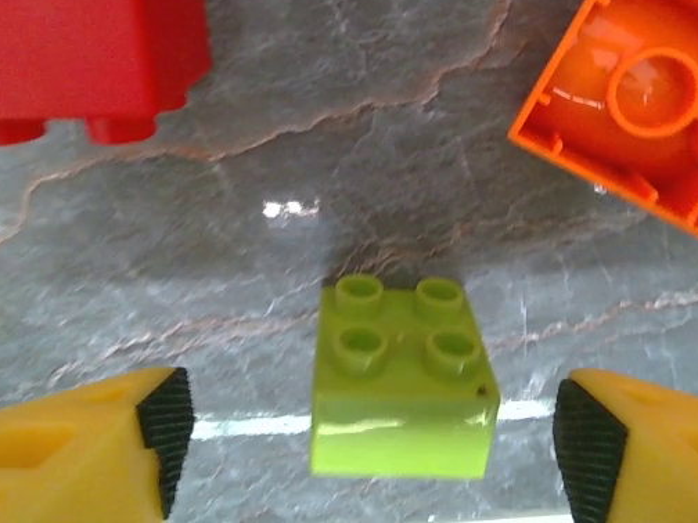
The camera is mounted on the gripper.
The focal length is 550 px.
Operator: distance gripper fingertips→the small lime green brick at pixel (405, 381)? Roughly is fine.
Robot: about 7mm
